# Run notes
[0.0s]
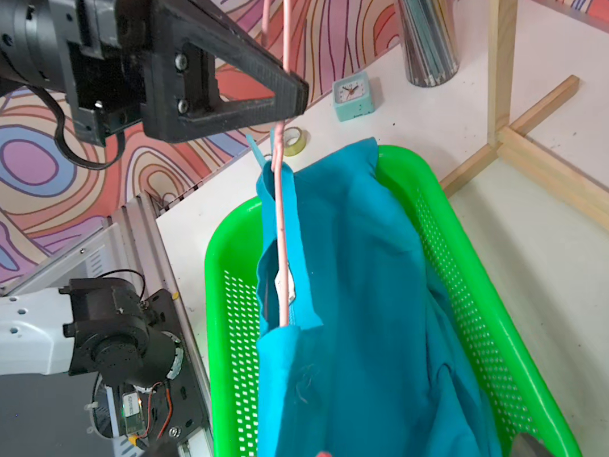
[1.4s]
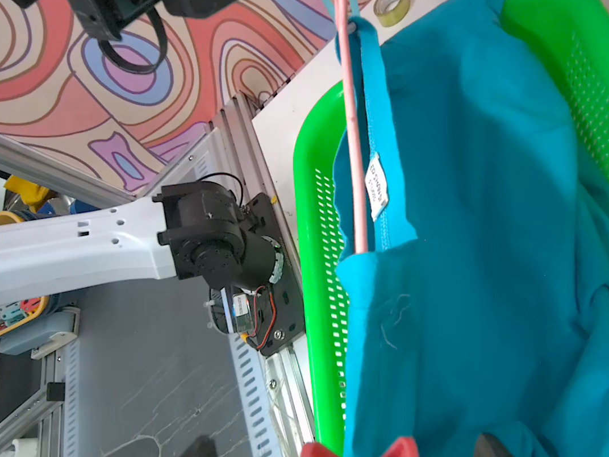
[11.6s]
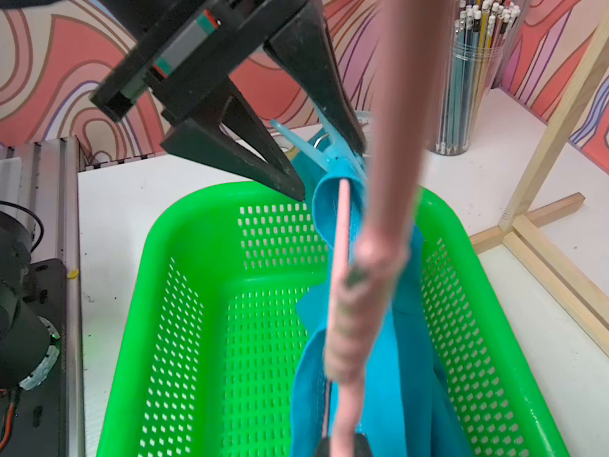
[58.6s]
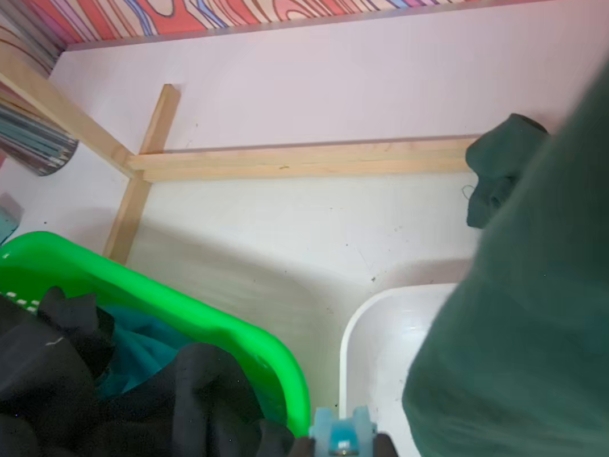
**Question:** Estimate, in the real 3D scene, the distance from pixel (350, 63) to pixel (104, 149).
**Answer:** 12.4 inches or so.

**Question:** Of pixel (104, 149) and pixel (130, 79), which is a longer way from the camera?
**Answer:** Pixel (130, 79).

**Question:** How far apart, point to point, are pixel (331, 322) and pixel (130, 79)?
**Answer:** My estimate is 20.1 inches.

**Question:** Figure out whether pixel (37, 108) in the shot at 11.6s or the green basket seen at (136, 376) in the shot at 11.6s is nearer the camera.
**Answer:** The green basket seen at (136, 376) in the shot at 11.6s, it seems.

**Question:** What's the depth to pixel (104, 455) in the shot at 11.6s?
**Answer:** I'd estimate 8.5 inches.

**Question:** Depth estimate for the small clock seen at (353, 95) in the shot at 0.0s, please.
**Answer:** It's 23.7 inches away.

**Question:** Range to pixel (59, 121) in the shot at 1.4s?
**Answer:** Depth: 24.0 inches.

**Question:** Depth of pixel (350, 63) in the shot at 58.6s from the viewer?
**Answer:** 20.2 inches, roughly.

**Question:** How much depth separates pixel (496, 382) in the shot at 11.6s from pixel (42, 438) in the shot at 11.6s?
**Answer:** About 2.0 inches.

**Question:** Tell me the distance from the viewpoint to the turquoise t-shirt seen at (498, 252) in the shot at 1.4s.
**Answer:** Its depth is about 10.7 inches.

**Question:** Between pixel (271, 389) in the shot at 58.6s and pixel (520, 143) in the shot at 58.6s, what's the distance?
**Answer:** Approximately 10.7 inches.

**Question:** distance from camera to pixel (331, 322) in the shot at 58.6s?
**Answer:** 14.7 inches, roughly.

